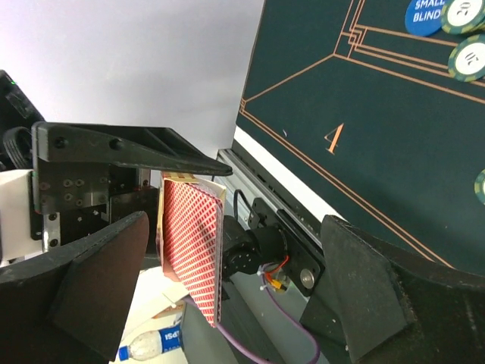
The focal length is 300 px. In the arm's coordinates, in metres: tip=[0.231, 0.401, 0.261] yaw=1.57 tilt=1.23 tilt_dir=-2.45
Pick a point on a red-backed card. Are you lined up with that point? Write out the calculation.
Red-backed card: at (192, 208)
Spot straight below the gripper: (234, 218)
Gap right in the image ≈ -0.022 m
Gap up in the image ≈ 0.003 m
Image right, in the arm's axes = (cos(yaw), sin(yaw)) = (cos(1.57), sin(1.57)) = (0.001, 1.000)
Image up, in the arm's axes = (-sin(yaw), cos(yaw)) = (-1.000, 0.001)
Move = gap right * image right + gap up * image up = -0.022 * (0.001, 1.000) + 0.003 * (-1.000, 0.001) = (-0.003, -0.022) m
Target = tip + move = (0.231, 0.401) + (-0.003, -0.022) = (0.228, 0.379) m
Length of the move = sqrt((-0.003)^2 + (-0.022)^2) = 0.022 m
Lined up (within 0.02 m)? 0.022 >= 0.02, so no
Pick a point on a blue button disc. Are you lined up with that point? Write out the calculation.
Blue button disc: at (423, 13)
Spot straight below the gripper: (234, 218)
Gap right in the image ≈ -0.050 m (as if seen from straight overhead; perspective puts the point's pixel right of the landing spot)
Gap up in the image ≈ 0.183 m
Image right, in the arm's axes = (cos(yaw), sin(yaw)) = (cos(1.57), sin(1.57)) = (0.001, 1.000)
Image up, in the arm's axes = (-sin(yaw), cos(yaw)) = (-1.000, 0.001)
Move = gap right * image right + gap up * image up = -0.050 * (0.001, 1.000) + 0.183 * (-1.000, 0.001) = (-0.183, -0.050) m
Target = tip + move = (0.231, 0.401) + (-0.183, -0.050) = (0.048, 0.351) m
Length of the move = sqrt((-0.183)^2 + (-0.050)^2) = 0.190 m
Lined up (within 0.02 m)? 0.190 >= 0.02, so no
